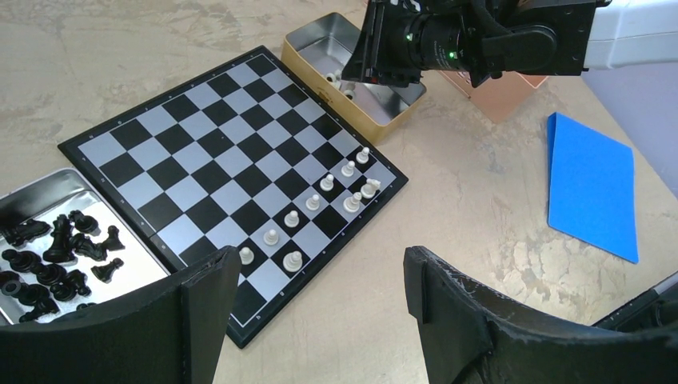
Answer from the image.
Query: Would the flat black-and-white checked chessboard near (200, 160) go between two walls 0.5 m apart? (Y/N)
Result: Y.
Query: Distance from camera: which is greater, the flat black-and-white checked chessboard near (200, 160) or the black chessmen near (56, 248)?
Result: The flat black-and-white checked chessboard.
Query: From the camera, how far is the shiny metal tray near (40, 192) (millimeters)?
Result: About 314 mm.
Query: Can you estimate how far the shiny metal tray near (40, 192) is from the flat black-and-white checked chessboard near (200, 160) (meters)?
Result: About 0.144 m.
